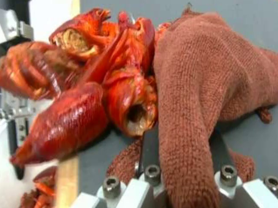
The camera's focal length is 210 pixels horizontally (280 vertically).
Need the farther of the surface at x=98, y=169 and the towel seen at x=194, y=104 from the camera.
The surface at x=98, y=169.
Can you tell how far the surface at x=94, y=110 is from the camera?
5.2 inches.
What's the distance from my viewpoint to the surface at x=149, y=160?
3.8 inches.
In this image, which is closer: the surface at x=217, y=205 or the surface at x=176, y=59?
The surface at x=217, y=205.
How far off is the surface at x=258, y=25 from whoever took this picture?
12.0 inches.
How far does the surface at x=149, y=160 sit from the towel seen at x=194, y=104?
1.2 inches.
